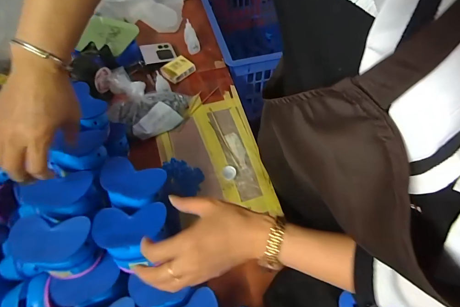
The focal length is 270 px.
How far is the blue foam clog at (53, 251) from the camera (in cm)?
38.5
